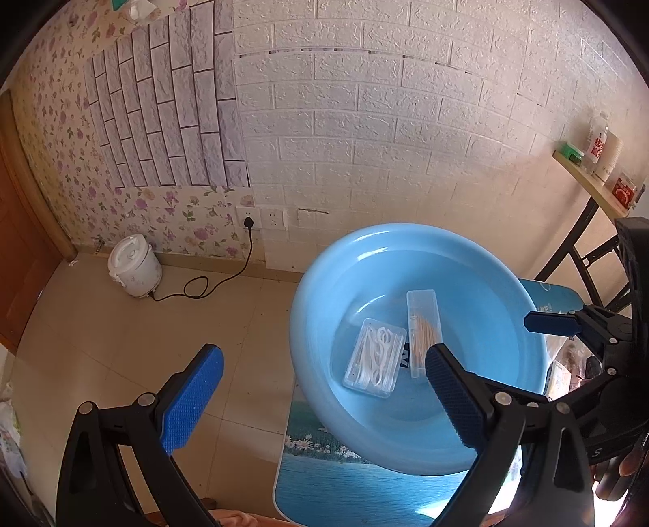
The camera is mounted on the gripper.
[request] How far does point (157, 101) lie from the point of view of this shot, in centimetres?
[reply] 46.7 centimetres
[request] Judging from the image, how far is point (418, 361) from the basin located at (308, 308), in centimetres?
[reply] 13.9 centimetres
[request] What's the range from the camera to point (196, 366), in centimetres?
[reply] 8.5 centimetres
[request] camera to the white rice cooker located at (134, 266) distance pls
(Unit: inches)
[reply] 31.5 inches
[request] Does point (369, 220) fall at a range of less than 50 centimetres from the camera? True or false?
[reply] false
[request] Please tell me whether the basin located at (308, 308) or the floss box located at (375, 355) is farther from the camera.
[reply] the floss box
